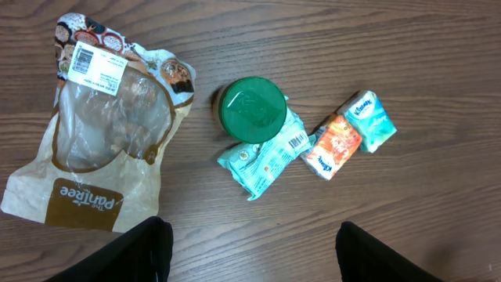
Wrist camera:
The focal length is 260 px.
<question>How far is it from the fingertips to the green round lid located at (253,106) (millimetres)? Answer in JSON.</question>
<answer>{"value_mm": 164}</answer>
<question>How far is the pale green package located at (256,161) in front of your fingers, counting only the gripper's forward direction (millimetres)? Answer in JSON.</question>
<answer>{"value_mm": 190}</answer>
